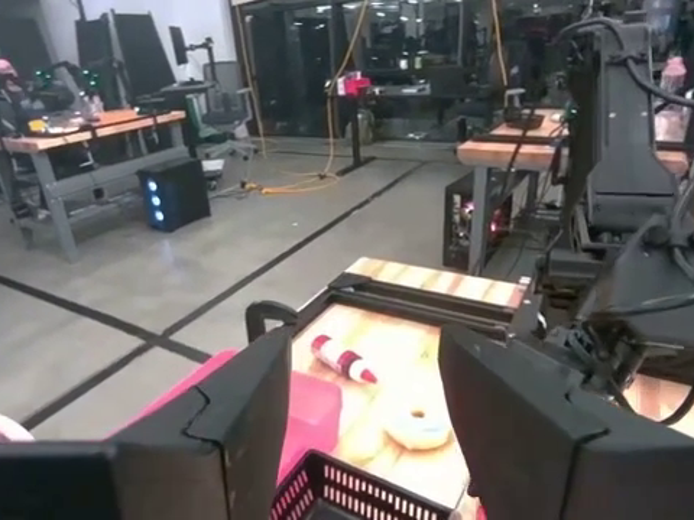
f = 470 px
[INFO] point (605,252) distance from viewpoint (metres): 0.360
[INFO] point (606,454) distance from viewpoint (metres): 0.055
[INFO] point (633,260) distance from viewpoint (metres): 0.300
[INFO] point (500,36) distance from viewpoint (metres): 4.017
[INFO] point (214,45) distance from viewpoint (metres): 5.022
[INFO] point (250,481) distance from viewpoint (metres): 0.069
[INFO] range point (633,260) to point (605,252) (metres): 0.062
[INFO] depth to point (221,402) (metres): 0.067
